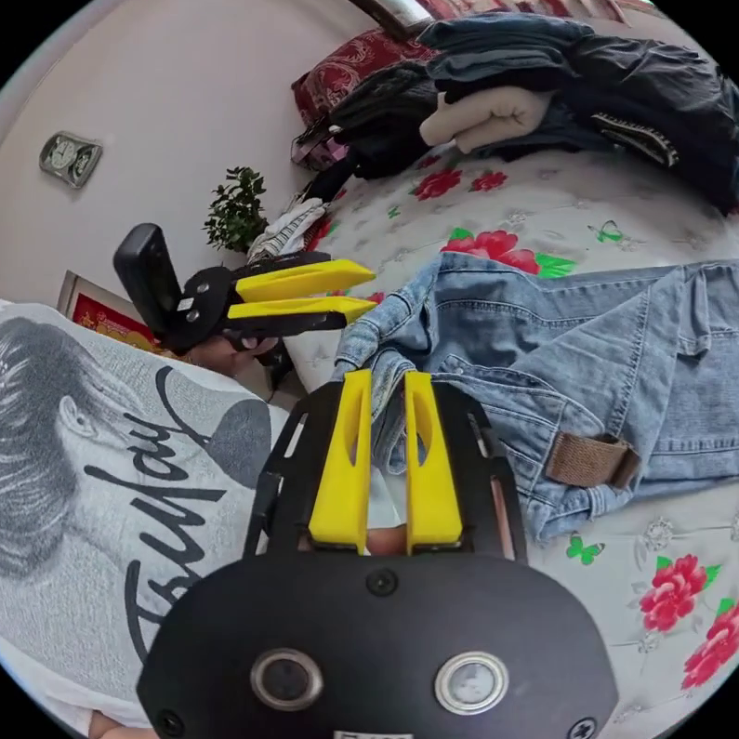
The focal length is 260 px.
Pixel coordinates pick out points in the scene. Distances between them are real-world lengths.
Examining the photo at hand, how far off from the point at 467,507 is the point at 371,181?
37.78 inches

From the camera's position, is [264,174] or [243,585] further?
[264,174]

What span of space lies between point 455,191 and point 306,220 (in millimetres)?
498

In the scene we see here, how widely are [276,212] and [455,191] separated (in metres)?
1.170

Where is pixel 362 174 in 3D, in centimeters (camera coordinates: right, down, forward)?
(-2.3, -63.2, 71.7)

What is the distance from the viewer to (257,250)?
74.7 cm

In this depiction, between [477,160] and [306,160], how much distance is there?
104.3 cm

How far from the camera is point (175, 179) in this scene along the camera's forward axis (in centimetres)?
83.6

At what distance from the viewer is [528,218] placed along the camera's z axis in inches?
12.01

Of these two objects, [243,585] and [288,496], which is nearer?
[243,585]

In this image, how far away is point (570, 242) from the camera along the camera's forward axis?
0.249 m

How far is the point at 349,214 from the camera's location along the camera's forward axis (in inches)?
28.71

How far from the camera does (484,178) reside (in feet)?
1.327

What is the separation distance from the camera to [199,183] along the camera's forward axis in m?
0.919

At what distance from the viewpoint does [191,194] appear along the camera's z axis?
0.923 m

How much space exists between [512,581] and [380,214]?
70.8 centimetres

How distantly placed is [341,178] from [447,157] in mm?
541

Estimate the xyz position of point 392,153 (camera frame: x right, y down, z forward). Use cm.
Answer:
(6.0, -57.9, 56.5)

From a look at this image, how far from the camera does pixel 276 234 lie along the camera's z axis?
713 millimetres

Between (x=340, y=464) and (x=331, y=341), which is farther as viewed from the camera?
(x=331, y=341)

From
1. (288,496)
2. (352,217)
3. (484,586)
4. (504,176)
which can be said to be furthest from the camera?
(352,217)

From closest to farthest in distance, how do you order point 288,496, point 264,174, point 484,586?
point 484,586 → point 288,496 → point 264,174

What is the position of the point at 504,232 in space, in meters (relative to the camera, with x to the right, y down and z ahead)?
(0.196, -0.202, 0.325)
